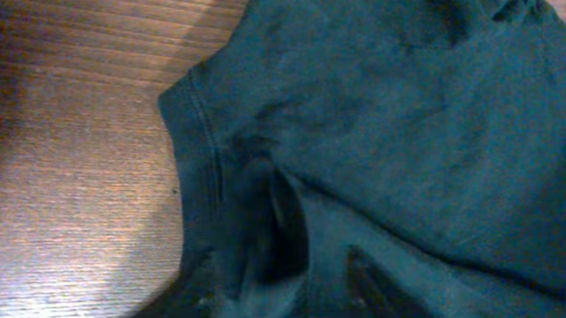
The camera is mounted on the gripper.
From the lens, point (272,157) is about 15.8cm away.
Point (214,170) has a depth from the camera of 15.2cm.
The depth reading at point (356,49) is 16.5cm.
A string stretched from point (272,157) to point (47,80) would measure 11.9cm.
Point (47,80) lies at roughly 14.1cm from the camera.
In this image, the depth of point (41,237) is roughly 14.3cm.
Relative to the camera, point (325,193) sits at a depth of 16.3cm.
